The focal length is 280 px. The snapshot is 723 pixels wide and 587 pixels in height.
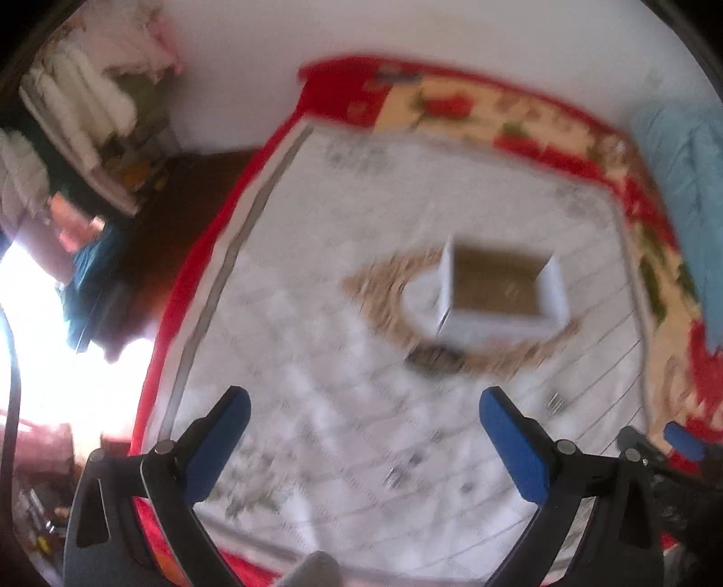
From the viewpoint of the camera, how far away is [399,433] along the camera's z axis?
33.2cm

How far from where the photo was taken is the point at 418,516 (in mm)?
277

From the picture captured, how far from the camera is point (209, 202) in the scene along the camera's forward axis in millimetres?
1193

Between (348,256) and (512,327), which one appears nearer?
(512,327)

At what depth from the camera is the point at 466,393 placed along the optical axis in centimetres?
34.7

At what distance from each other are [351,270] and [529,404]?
1.119 ft

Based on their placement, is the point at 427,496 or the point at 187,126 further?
the point at 187,126

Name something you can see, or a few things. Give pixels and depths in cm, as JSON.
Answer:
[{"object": "white patterned cloth", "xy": [362, 361], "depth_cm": 37.5}, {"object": "open cardboard box", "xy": [496, 289], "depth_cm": 40.9}]

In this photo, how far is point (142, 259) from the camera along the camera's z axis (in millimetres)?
1089

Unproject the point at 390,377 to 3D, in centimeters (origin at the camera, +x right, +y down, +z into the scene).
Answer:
(3.6, 9.6, 36.5)

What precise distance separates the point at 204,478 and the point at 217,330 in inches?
14.46

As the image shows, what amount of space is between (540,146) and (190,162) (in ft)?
6.083

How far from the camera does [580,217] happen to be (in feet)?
1.501

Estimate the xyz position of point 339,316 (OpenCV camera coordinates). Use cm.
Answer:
(-3.5, 1.4, 40.3)

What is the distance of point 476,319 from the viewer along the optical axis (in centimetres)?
32.0

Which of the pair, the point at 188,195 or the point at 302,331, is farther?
the point at 188,195

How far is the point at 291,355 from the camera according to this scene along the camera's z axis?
37.9cm

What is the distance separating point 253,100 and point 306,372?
129.9cm
